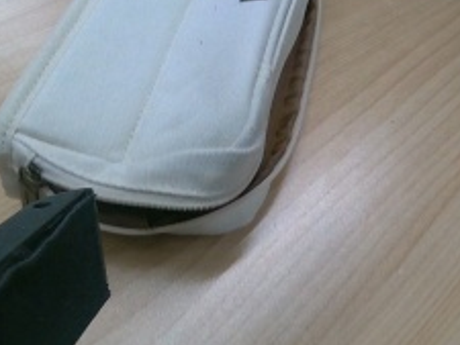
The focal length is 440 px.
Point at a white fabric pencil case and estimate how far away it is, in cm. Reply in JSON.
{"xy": [150, 117], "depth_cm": 16.5}
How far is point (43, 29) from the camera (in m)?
0.248
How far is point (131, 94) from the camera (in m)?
0.171
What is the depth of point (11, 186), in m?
0.166
